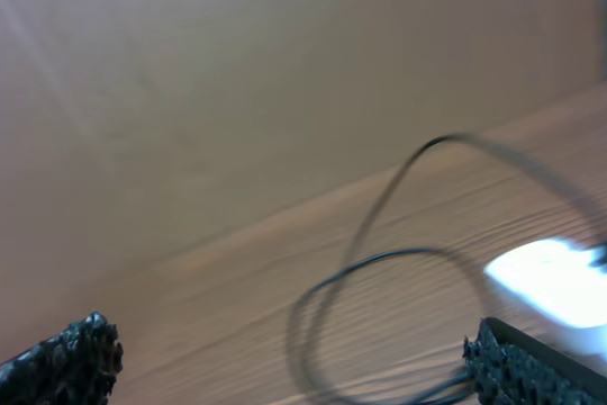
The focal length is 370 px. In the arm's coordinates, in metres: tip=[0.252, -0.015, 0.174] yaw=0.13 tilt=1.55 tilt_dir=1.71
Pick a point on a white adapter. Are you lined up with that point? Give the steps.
White adapter: at (594, 304)
Spot straight below the gripper: below the picture
Error right in the picture: about 0.132 m
Error up in the picture: about 0.097 m
Picture right, in the arm's axes = (cos(yaw), sin(yaw)) = (cos(0.13), sin(0.13)) = (0.992, 0.130)
Picture up, in the arm's axes = (-sin(yaw), cos(yaw)) = (-0.130, 0.992)
Move = error right * picture right + error up * picture up = 0.132 * (0.992, 0.130) + 0.097 * (-0.130, 0.992) = (0.118, 0.113) m
Goal = tip + move = (0.252, -0.015) + (0.118, 0.113) = (0.370, 0.098) m
Length of the move = sqrt(0.118^2 + 0.113^2) = 0.163 m
Lined up (within 0.02 m)? 0.163 >= 0.02, so no
